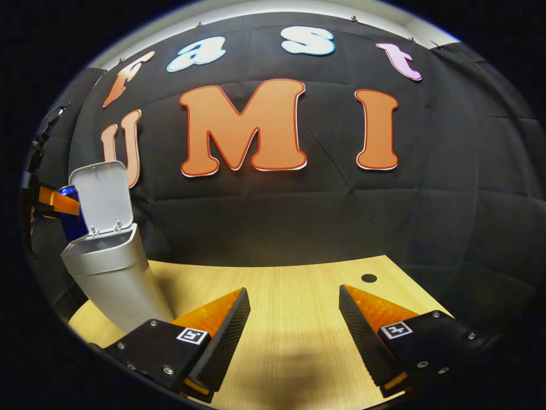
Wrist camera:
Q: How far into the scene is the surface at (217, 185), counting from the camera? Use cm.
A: 51.4 cm.
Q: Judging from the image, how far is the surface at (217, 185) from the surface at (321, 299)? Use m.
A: I get 0.455 m.
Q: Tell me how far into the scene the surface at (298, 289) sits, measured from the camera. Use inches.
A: Its depth is about 19.0 in.
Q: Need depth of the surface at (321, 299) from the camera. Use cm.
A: Somewhere near 43.0 cm.
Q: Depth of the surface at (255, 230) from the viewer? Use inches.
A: That's 22.1 in.
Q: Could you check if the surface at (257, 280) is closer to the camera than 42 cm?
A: No.
